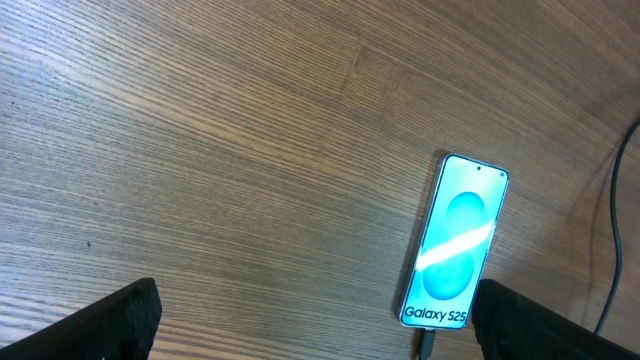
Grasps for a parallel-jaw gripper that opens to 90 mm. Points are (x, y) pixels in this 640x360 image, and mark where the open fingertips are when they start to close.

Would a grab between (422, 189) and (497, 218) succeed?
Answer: Yes

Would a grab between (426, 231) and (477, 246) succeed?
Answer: No

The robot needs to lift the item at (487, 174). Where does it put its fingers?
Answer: [[408, 235], [489, 251]]

